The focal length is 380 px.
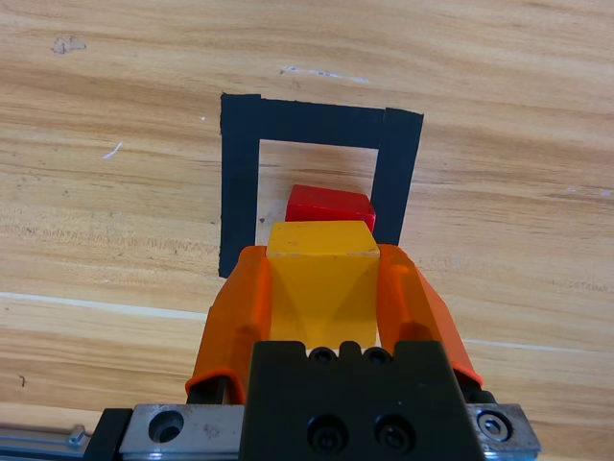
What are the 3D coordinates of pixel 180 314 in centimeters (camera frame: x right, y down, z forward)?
(-7.9, 4.8, 23.6)

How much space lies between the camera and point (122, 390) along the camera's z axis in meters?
0.260

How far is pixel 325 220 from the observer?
0.168 metres

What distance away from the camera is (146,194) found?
0.687ft

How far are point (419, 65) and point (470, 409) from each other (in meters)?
0.159

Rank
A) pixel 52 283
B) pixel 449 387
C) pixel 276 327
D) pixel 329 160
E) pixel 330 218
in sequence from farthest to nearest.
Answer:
pixel 52 283 > pixel 329 160 > pixel 330 218 > pixel 276 327 > pixel 449 387

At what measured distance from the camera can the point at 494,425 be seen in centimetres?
7.8

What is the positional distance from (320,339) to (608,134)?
180 millimetres

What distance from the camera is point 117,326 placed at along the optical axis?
0.241m

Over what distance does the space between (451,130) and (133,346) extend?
0.765 feet

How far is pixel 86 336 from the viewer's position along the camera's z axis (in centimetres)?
24.5

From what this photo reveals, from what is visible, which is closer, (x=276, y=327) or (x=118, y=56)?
(x=276, y=327)

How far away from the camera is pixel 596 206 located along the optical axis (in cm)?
20.3

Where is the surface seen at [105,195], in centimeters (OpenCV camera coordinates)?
(-11.4, -2.4, 21.0)

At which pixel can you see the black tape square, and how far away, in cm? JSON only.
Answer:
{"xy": [240, 173], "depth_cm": 20.3}

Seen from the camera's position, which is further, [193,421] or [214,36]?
[214,36]

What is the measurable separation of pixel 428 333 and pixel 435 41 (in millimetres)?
145

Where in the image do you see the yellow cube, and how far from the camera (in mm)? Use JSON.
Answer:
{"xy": [322, 279], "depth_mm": 137}

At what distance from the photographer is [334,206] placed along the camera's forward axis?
0.173 metres

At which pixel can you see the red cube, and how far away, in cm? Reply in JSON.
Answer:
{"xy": [329, 204], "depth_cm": 17.4}
